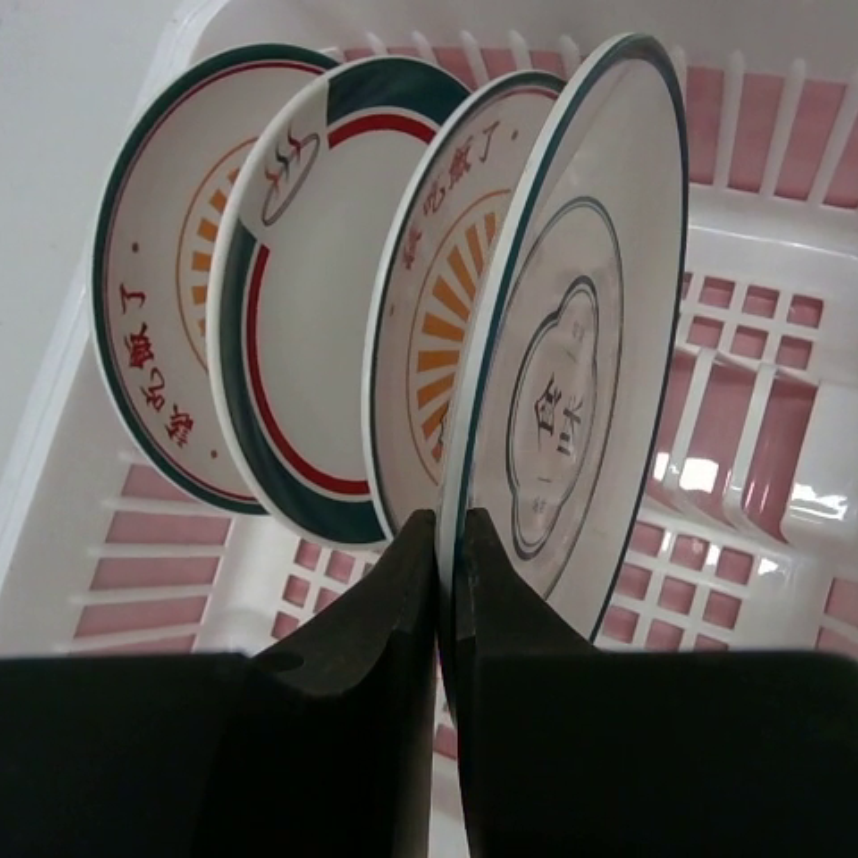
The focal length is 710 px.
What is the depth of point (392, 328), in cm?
19.1
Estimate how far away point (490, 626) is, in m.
0.09
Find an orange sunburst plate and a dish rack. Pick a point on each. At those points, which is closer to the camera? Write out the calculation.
Orange sunburst plate: at (440, 342), depth ~ 22.6 cm
Dish rack: at (833, 270), depth ~ 31.3 cm
Depths: 22.6 < 31.3
Answer: orange sunburst plate
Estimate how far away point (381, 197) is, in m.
0.25
